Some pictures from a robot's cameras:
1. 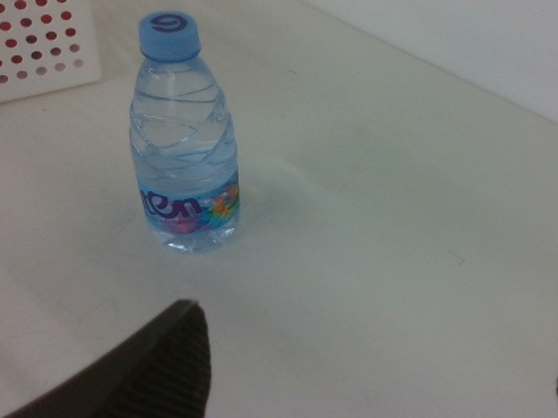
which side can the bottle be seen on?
Left.
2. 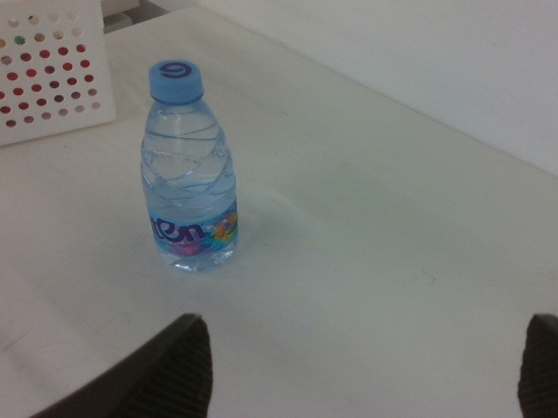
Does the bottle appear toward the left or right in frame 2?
Left.
